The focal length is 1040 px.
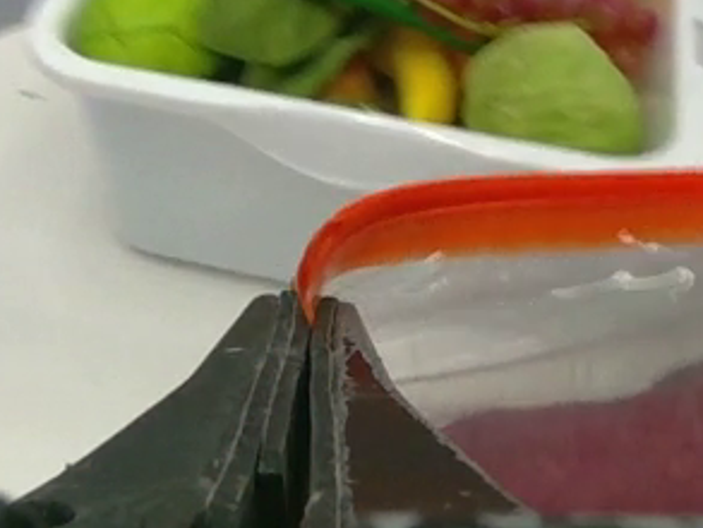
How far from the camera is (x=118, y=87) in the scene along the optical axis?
1.453 ft

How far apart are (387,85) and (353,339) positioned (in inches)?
19.18

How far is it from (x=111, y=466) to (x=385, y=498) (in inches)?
0.94

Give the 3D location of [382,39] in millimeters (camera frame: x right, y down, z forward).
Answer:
(17, -125, 573)

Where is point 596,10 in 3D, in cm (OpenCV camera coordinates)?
(12.4, -12.9, 52.4)

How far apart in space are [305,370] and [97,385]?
41.2 centimetres

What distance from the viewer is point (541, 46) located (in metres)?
0.483

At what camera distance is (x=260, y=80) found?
0.518 m

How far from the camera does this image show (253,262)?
0.544 metres

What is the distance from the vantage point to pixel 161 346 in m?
0.530

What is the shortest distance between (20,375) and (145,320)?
67mm

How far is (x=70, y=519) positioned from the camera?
0.241 feet

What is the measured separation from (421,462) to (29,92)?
0.613 metres

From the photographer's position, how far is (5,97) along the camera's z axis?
2.127ft

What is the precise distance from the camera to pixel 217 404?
0.104m

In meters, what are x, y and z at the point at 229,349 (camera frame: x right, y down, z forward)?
(-0.015, 0.010, 0.124)

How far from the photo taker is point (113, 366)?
51.9 centimetres

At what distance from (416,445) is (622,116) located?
0.410m
